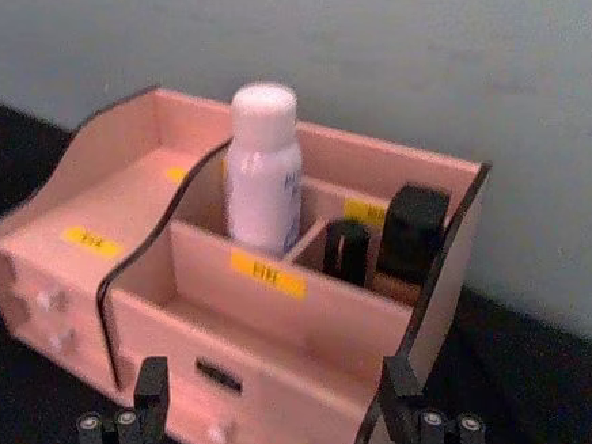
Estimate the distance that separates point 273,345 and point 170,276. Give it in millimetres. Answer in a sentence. That's roughly 83 millimeters.
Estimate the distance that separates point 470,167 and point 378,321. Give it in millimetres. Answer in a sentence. That's roughly 121 millimeters.
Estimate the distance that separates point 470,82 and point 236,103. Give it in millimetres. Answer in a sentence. That's roughly 187 millimeters.
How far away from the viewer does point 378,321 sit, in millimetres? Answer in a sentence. It's 287 millimeters away.
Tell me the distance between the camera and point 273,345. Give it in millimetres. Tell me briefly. About 338 millimeters from the camera.
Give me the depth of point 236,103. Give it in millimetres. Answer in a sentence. It's roughly 287 millimeters from the lens.
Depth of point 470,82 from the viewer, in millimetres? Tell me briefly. Estimated at 385 millimeters.
